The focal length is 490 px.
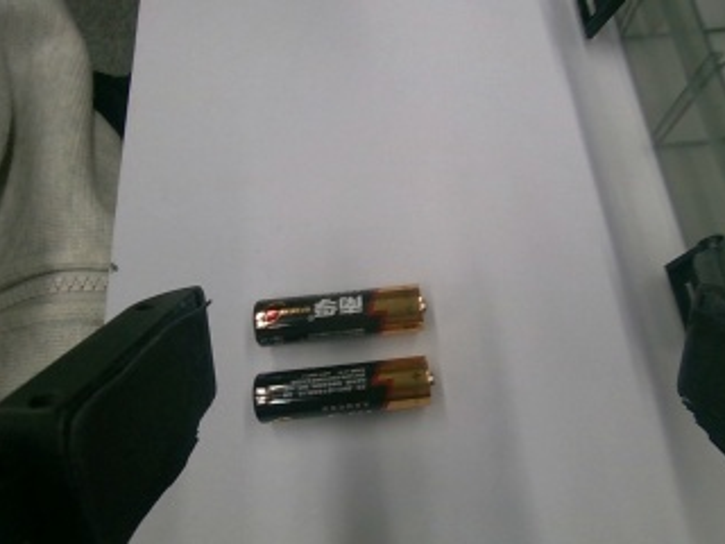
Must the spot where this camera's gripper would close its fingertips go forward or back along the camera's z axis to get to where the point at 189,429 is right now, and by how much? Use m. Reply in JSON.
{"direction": "back", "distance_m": 0.026}

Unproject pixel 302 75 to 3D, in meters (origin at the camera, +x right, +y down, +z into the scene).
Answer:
(-0.022, -0.074, 0.189)

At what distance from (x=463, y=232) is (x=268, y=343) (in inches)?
2.82

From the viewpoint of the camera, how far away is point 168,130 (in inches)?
7.36

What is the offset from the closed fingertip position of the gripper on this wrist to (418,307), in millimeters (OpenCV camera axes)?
(-2, 4, 31)

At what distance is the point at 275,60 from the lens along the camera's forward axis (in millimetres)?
193

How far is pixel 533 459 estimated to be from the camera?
13.8cm

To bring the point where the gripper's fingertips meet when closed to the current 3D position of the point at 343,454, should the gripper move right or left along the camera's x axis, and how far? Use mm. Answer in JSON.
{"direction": "left", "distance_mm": 23}

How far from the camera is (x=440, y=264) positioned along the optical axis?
0.160m

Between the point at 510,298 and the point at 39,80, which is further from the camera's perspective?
the point at 39,80

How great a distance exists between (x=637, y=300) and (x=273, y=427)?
0.120m

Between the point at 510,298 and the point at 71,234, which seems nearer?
the point at 510,298

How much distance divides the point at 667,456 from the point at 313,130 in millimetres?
156

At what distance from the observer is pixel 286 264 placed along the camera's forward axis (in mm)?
165

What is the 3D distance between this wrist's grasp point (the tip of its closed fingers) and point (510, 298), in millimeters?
52

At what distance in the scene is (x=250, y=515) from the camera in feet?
0.464

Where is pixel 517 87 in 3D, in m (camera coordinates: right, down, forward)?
(0.058, -0.069, 0.179)

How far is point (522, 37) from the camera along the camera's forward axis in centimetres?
18.6

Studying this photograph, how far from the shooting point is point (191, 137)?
0.607 ft

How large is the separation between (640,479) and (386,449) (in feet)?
0.239

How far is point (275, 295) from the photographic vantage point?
0.162m

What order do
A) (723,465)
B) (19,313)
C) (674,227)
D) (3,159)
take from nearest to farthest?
(723,465)
(674,227)
(19,313)
(3,159)

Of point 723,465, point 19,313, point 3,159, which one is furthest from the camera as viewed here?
point 3,159

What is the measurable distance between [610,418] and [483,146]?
0.323ft

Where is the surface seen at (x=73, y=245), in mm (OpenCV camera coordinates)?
(-105, -10, 188)

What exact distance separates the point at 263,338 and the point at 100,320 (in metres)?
0.074
